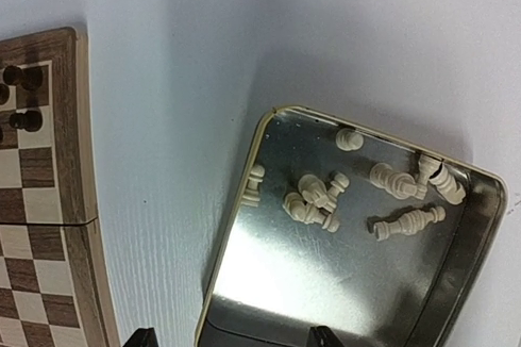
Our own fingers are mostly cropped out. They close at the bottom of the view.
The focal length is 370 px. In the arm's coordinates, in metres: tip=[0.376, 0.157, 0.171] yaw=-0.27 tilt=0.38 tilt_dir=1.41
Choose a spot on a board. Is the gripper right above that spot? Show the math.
Board: at (2, 246)
Going straight down, the gripper lands at: (242, 211)
Gap right in the picture ≈ -0.194 m
Gap up in the picture ≈ -0.030 m
Picture right, in the arm's axes = (cos(yaw), sin(yaw)) = (cos(-0.27), sin(-0.27)) = (0.964, -0.267)
Picture up, in the arm's axes = (-sin(yaw), cos(yaw)) = (0.267, 0.964)
Move = gap right × picture right + gap up × picture up = -0.194 × (0.964, -0.267) + (-0.030) × (0.267, 0.964) = (-0.195, 0.023) m
Goal = tip + move = (0.376, 0.157) + (-0.195, 0.023) = (0.181, 0.180) m
Distance to move = √((-0.195)² + 0.023²) = 0.196 m
Lined up (within 0.02 m)? 0.196 ≥ 0.02, so no
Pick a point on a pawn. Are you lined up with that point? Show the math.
Pawn: at (28, 120)
Going straight down, the gripper lands at: (242, 211)
Gap right in the picture ≈ -0.147 m
Gap up in the picture ≈ 0.069 m
Picture right, in the arm's axes = (cos(yaw), sin(yaw)) = (cos(-0.27), sin(-0.27)) = (0.964, -0.267)
Picture up, in the arm's axes = (-sin(yaw), cos(yaw)) = (0.267, 0.964)
Move = gap right × picture right + gap up × picture up = -0.147 × (0.964, -0.267) + 0.069 × (0.267, 0.964) = (-0.123, 0.106) m
Goal = tip + move = (0.376, 0.157) + (-0.123, 0.106) = (0.253, 0.263) m
Distance to move = √((-0.123)² + 0.106²) = 0.162 m
Lined up (within 0.02 m)? 0.162 ≥ 0.02, so no
